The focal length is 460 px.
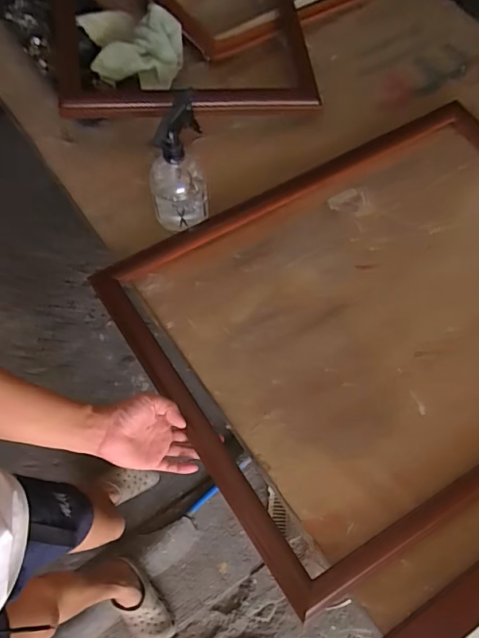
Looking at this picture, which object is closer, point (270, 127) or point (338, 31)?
point (270, 127)

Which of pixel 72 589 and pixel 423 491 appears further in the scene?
pixel 72 589

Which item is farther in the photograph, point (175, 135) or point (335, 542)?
point (175, 135)

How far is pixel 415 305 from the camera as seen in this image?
0.705 meters

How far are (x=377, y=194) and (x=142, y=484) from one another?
962 mm

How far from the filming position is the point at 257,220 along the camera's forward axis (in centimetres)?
82.3

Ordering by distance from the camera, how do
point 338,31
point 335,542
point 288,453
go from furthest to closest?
point 338,31 → point 288,453 → point 335,542

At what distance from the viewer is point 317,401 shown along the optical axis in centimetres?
62.9

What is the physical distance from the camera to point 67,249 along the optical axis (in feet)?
5.877

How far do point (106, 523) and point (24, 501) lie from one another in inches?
10.68

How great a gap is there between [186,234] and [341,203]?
267mm

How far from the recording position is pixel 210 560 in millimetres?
1185

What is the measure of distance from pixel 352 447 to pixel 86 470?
91.1cm

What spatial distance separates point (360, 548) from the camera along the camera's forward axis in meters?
0.507

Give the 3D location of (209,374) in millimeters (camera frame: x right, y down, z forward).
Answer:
(-41, 88, 662)

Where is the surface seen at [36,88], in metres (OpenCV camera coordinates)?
(-0.360, -0.388, 0.996)

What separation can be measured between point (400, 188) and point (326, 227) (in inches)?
5.86

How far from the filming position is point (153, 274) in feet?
2.533

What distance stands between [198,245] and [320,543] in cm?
50.2

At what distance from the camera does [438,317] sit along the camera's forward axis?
2.264 feet

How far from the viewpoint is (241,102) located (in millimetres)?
886

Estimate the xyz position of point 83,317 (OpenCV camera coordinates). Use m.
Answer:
(-0.524, 0.025, 1.654)

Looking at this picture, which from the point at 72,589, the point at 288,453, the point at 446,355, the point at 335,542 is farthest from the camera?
the point at 72,589
